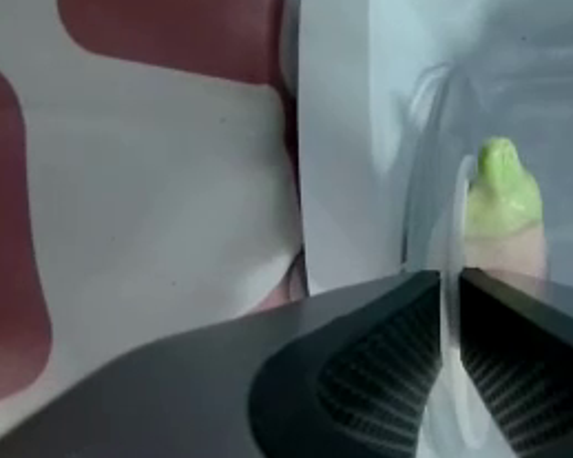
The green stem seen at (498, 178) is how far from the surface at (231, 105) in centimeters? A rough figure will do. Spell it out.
ten centimetres

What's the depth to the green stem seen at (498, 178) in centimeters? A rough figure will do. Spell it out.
ten centimetres

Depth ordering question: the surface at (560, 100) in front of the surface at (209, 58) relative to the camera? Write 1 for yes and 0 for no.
0

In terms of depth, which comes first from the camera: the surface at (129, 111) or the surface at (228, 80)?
the surface at (129, 111)

